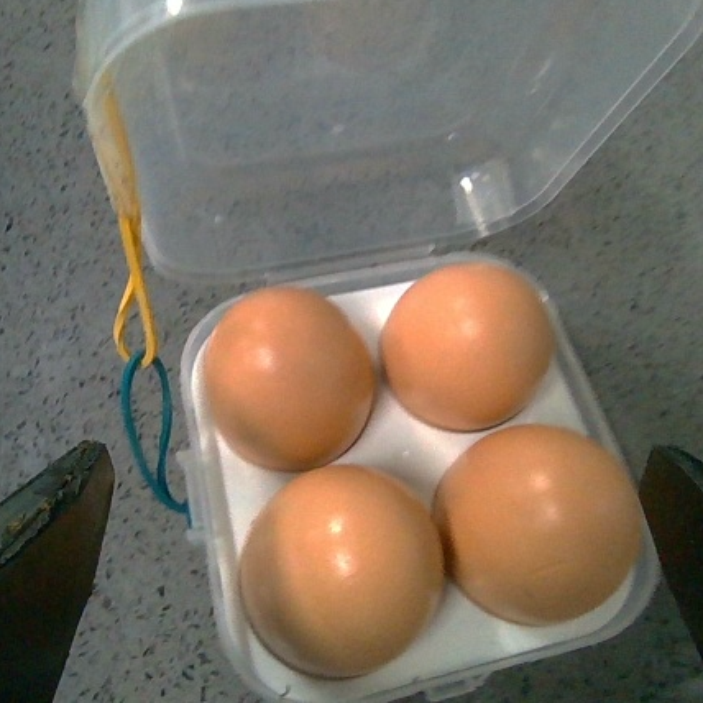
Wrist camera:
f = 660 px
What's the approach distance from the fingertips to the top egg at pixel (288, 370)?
Approx. 40 mm
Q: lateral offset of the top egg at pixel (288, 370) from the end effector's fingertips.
Left: 13 mm
